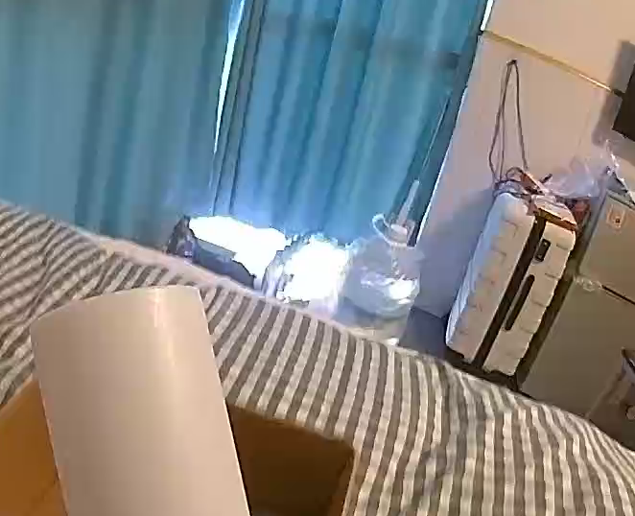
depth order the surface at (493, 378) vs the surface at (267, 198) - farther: The surface at (267, 198)
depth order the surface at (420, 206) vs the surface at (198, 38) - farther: The surface at (420, 206)
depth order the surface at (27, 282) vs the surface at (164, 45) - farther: The surface at (164, 45)
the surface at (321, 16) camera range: 2.3 m
